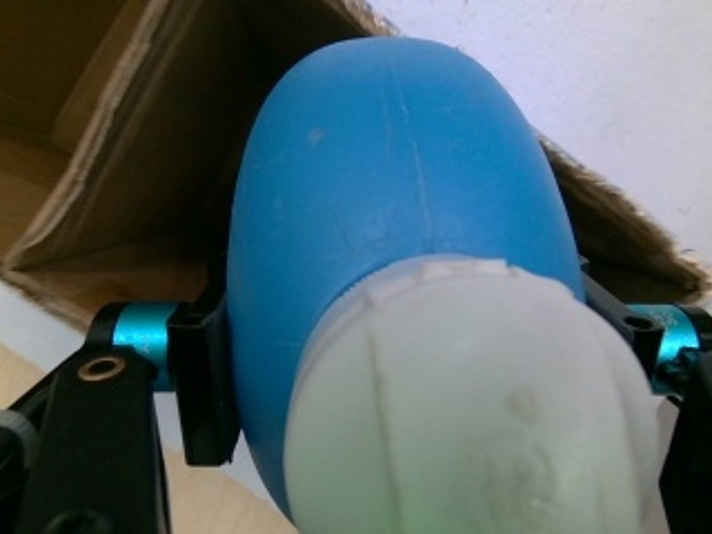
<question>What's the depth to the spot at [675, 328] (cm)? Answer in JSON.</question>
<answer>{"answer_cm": 8.7}</answer>
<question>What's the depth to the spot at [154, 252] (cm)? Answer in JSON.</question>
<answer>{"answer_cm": 18.2}</answer>
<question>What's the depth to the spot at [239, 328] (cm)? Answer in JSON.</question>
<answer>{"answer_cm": 8.1}</answer>
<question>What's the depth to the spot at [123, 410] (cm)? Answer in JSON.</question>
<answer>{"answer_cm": 6.3}</answer>
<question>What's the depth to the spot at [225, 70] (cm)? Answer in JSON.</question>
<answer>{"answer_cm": 16.6}</answer>
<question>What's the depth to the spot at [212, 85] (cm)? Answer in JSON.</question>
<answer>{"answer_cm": 16.2}</answer>
